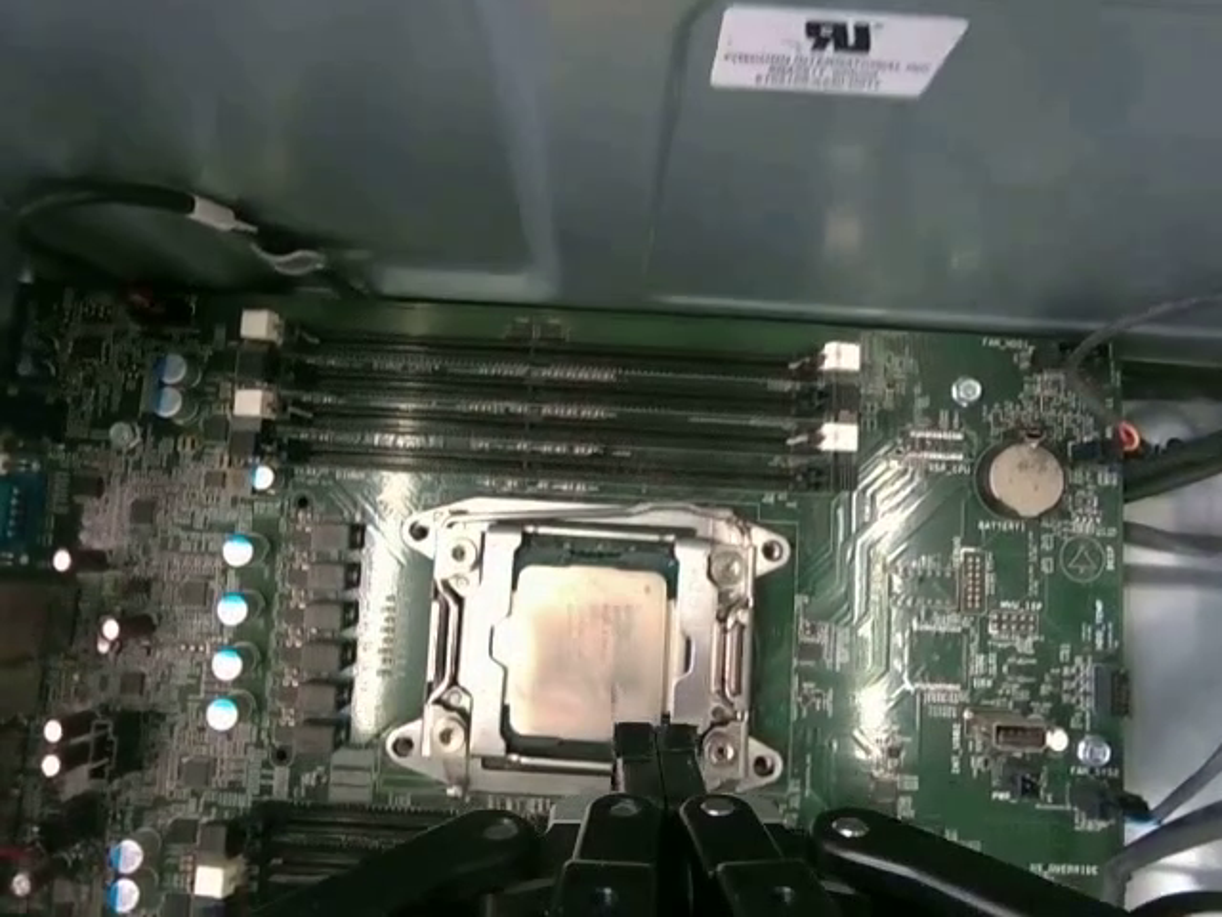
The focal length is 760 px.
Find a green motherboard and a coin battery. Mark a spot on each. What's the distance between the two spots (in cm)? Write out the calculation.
Green motherboard: pixel (955, 629), depth: about 20.1 cm
Coin battery: pixel (1020, 478), depth: about 19.9 cm
Gap across the image: about 4.3 cm
Depth gap = 20.1 - 19.9 = 0.2 cm
Straight-line distance = sqrt(gap across the image^2 + depth gap^2) = sqrt(4.3^2 + 0.2^2) = 4.3 cm
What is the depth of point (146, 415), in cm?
20.4
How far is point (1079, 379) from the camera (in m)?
0.206
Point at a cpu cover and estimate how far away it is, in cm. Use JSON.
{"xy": [459, 585], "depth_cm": 19.8}
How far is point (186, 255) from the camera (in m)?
0.182
